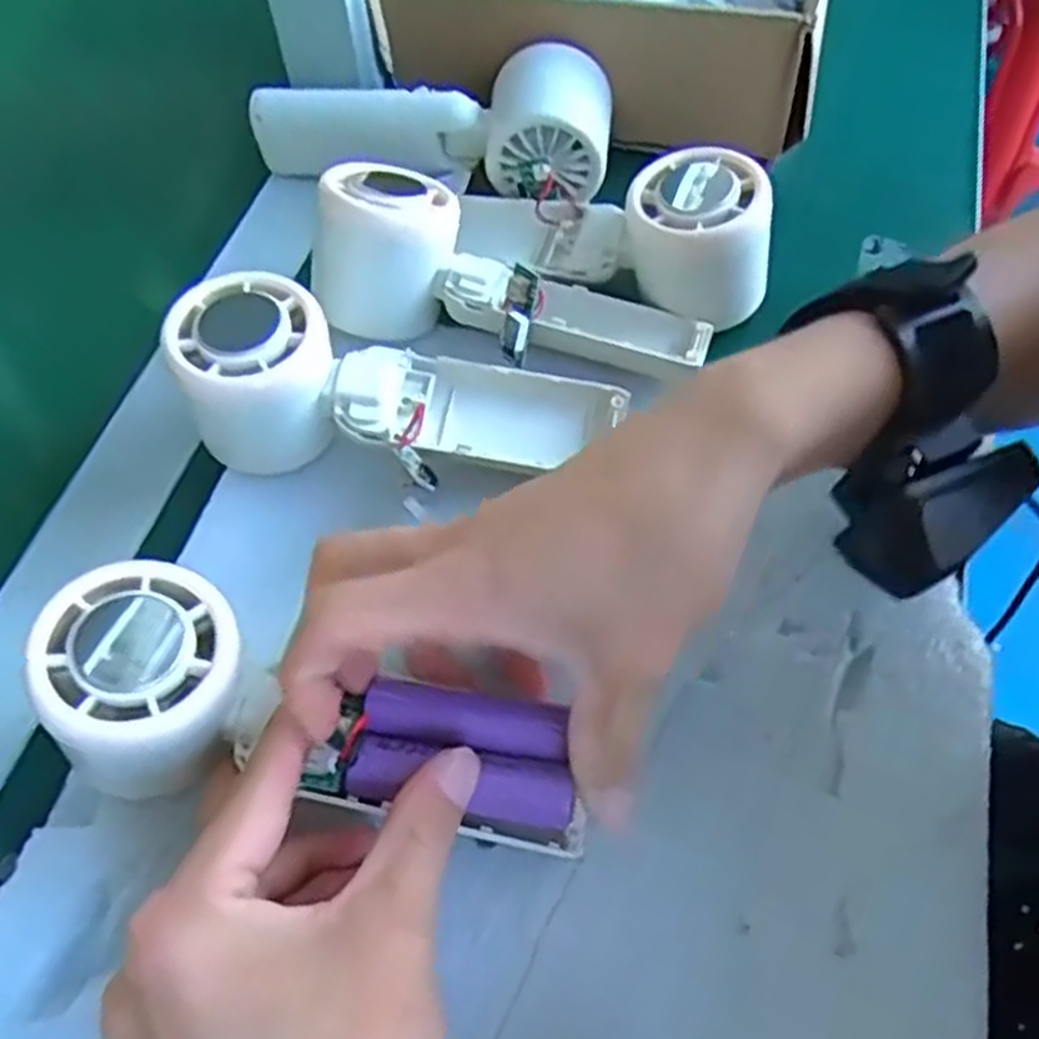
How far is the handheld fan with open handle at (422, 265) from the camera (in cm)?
36.5
